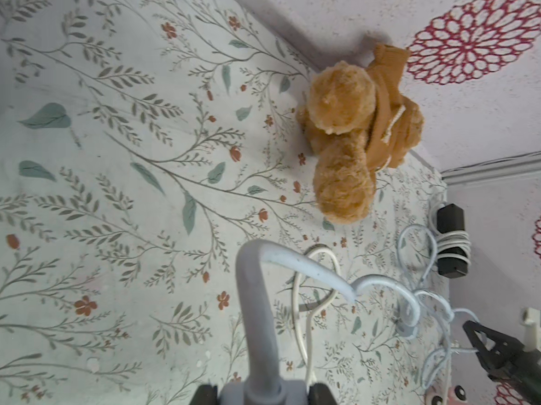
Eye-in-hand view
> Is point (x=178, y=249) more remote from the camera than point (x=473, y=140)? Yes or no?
No
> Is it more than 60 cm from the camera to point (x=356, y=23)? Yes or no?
No
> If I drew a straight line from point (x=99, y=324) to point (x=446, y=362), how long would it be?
67.5 cm
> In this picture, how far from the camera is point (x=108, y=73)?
26.5 cm
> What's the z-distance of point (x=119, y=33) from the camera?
27.6 cm
